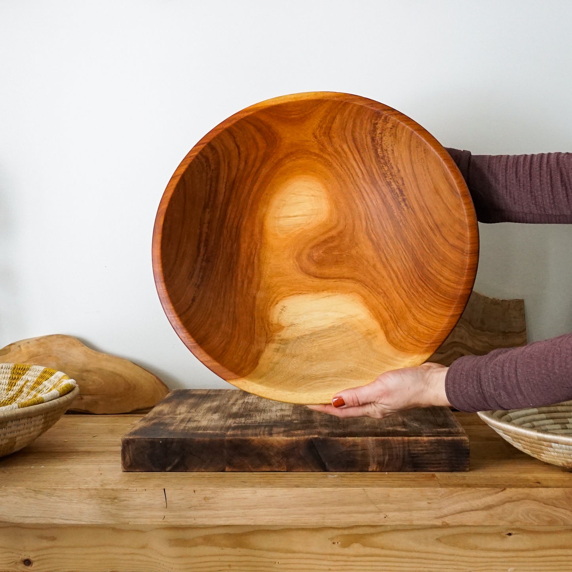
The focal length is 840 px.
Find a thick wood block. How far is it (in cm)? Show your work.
Position in the image: (287, 438)
Edges: (130, 432), (467, 444)
Size in pixels = √((467 - 130)² + (444 - 432)²) = 337 px
Actual size ≈ 42.4 cm
Distance = focal length · actual size / size in pixels = 840 · 42.4 / 337 = 105.7 cm
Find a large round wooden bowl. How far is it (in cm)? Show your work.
Position in the image: (315, 245)
Edges: (159, 291), (470, 202)
Size in pixels = √((470 - 159)² + (291 - 202)²) = 323 px
Actual size ≈ 43.1 cm
Distance = focal length · actual size / size in pixels = 840 · 43.1 / 323 = 112.1 cm
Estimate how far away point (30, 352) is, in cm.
133.0
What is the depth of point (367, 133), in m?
1.087
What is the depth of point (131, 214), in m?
1.339
